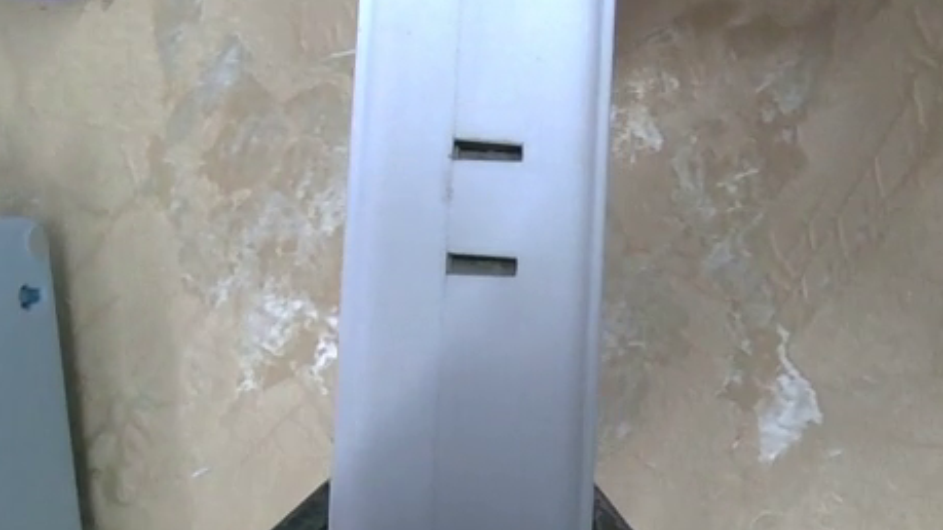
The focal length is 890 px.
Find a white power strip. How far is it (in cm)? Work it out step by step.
Pixel: (465, 319)
Edges: (343, 282), (598, 294)
Apparent size = sqrt((598 - 343)^2 + (294 - 282)^2) = 255 px
Actual size: about 2.9 cm
Depth = focal length * actual size / apparent size = 890 * 2.9 / 255 = 10.1 cm
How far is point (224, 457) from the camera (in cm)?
24.4
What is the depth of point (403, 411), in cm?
10.0
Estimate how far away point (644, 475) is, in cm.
23.2
